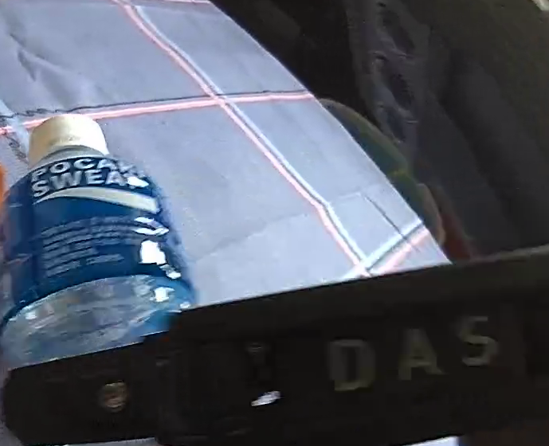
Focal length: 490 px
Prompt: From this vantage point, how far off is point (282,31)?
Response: It's roughly 87.6 cm from the lens.

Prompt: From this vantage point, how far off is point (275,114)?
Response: It's roughly 39.0 cm from the lens.

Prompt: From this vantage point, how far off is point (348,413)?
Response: It's roughly 6.2 cm from the lens.

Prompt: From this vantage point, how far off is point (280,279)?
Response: It's roughly 26.2 cm from the lens.

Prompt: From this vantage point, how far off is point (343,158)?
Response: It's roughly 41.3 cm from the lens.

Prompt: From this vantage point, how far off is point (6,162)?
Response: It's roughly 19.7 cm from the lens.

